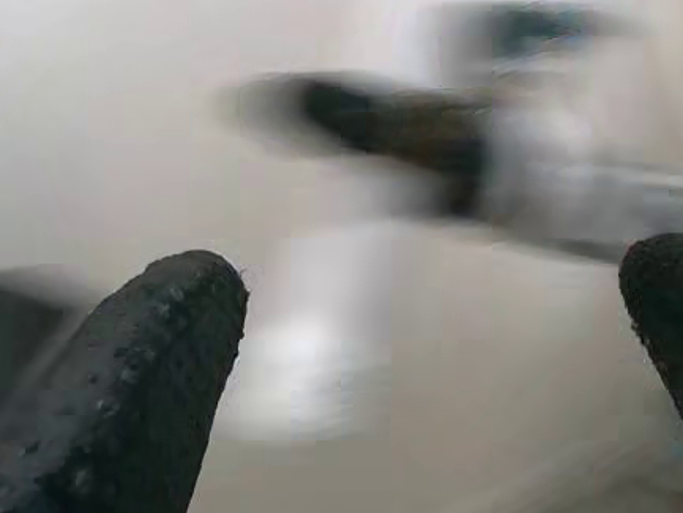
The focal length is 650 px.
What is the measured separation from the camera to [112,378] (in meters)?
0.07

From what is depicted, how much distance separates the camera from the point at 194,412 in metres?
0.08

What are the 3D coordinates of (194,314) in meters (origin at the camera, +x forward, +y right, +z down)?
(0.080, -0.018, 0.007)

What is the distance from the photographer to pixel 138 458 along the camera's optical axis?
0.218ft

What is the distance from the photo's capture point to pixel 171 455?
69 millimetres

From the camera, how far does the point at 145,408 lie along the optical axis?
2.74 inches

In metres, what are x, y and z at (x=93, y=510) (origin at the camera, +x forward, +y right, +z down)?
(0.063, -0.023, 0.024)

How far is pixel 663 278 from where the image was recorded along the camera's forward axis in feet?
0.28

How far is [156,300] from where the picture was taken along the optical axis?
0.07m

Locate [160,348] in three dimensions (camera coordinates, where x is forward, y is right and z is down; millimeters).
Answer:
(76, -21, 10)

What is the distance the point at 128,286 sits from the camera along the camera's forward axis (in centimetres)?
8.3

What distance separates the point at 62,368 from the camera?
0.217 ft
